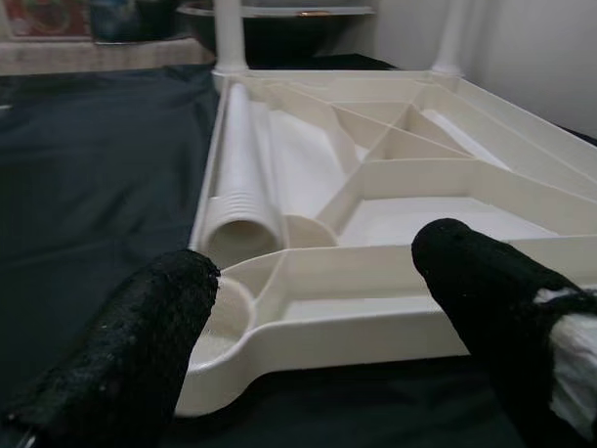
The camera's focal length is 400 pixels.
Input: Which is farther out, the surface at (589, 228) or the surface at (321, 311)?
Output: the surface at (589, 228)
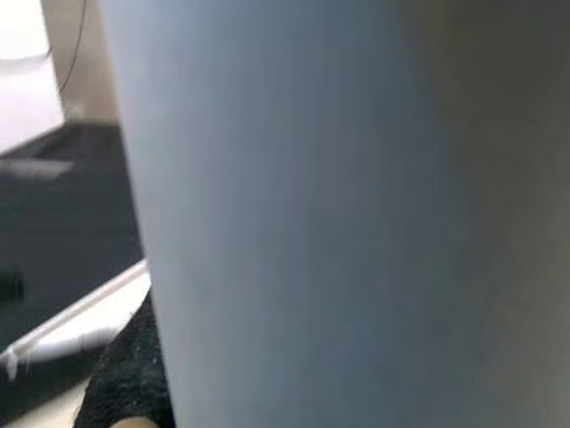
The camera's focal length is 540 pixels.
Input: Which is farther out, the leg near (384, 168) or the surface at (104, 388)?
Output: the surface at (104, 388)
